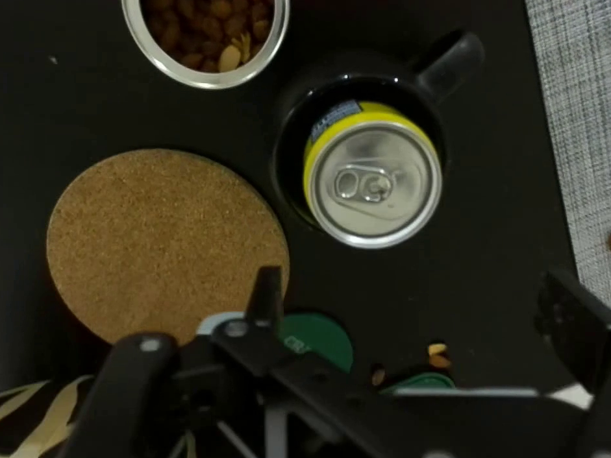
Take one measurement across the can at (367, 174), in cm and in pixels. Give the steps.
Actual span ≈ 6.0 cm
Opposite edges: (303, 174), (441, 174)
Span in pixels = 441 - 303 = 138 px
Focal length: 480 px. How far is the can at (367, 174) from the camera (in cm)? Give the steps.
Depth = focal length × actual span / span in pixels = 480 × 6.0 / 138 = 20.9 cm
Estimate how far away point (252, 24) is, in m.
0.27
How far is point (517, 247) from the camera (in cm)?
38.1
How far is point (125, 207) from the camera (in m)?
0.35
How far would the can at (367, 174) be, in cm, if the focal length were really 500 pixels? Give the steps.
Depth = focal length × actual span / span in pixels = 500 × 6.0 / 138 = 21.7 cm
